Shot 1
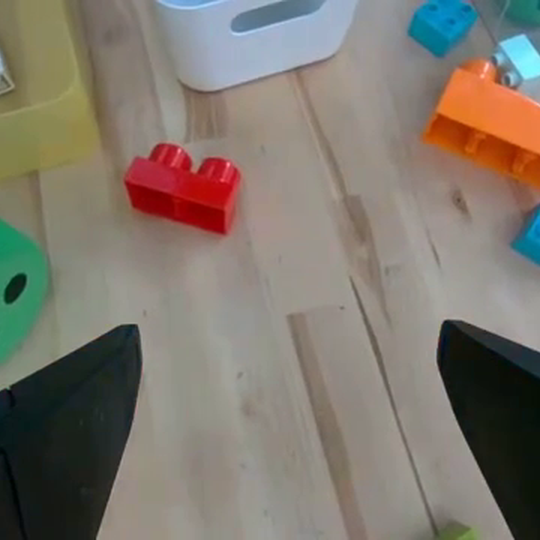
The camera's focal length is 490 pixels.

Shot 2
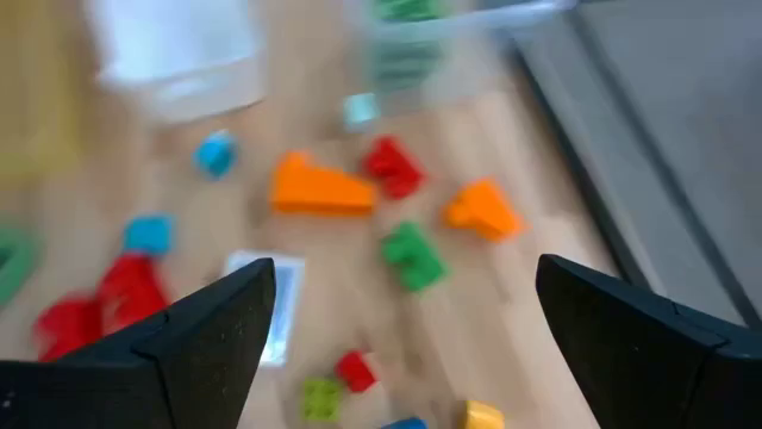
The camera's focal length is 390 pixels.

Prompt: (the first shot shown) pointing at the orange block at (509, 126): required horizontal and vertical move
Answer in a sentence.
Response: Before approaching the orange block at (509, 126), the arm must first move 0.142 m right and 0.032 m up.

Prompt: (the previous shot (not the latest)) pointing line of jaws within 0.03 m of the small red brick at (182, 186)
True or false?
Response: false

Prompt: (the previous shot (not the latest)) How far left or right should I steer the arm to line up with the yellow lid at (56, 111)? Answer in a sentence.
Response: The off-center distance of the yellow lid at (56, 111) from the gripper centerline is 0.119 m left.

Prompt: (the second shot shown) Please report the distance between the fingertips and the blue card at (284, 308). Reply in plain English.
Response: Straight-line range from the fingertips to the blue card at (284, 308): 0.255 m.

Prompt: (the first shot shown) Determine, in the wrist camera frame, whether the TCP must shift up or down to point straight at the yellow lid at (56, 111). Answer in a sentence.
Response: In the camera picture, the vertical way to aim at the yellow lid at (56, 111) is up.

